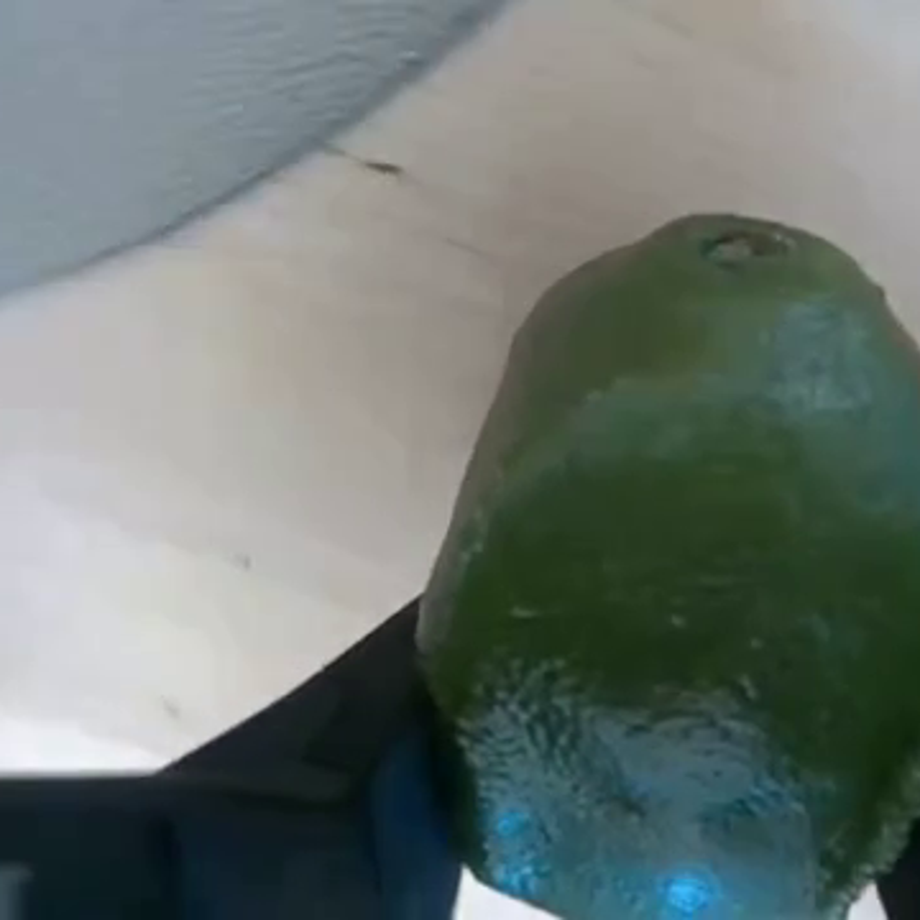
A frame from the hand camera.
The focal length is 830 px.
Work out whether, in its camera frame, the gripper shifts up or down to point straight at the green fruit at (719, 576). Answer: up
